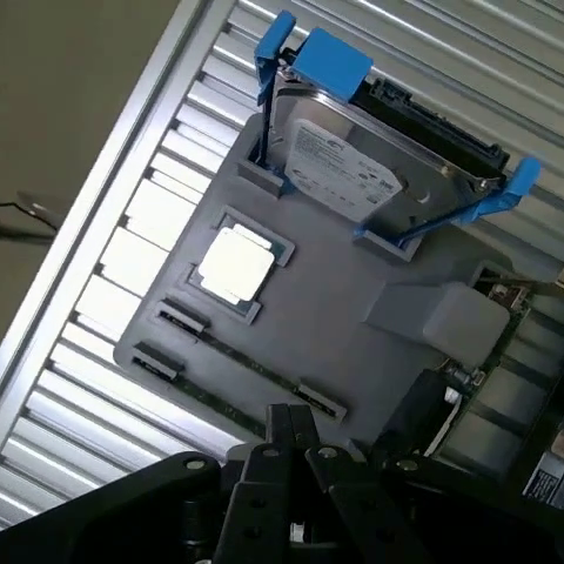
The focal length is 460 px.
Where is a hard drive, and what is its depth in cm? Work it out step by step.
Pixel: (380, 159)
Edges: (273, 93), (464, 207)
Apparent size = √((464 − 273)² + (207 − 93)²) = 222 px
Real size ≈ 9.7 cm
Depth = focal length × real size / apparent size = 460 × 9.7 / 222 = 20.1 cm
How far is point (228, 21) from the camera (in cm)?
33.7
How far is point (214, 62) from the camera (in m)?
0.34
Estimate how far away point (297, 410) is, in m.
0.15
